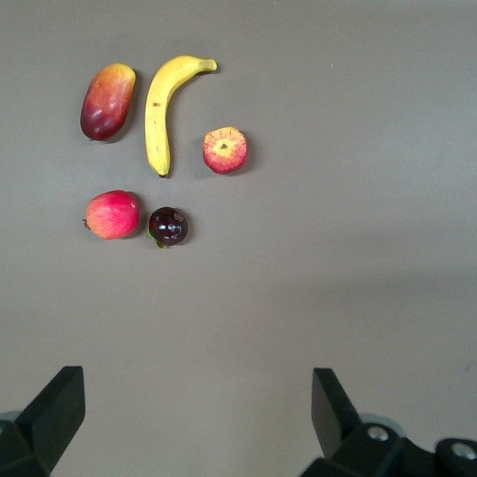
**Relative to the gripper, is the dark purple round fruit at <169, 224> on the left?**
yes

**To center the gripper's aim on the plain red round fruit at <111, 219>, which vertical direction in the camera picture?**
up

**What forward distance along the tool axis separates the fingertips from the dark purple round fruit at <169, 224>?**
around 425 mm

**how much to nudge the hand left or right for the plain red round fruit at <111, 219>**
left 155 mm

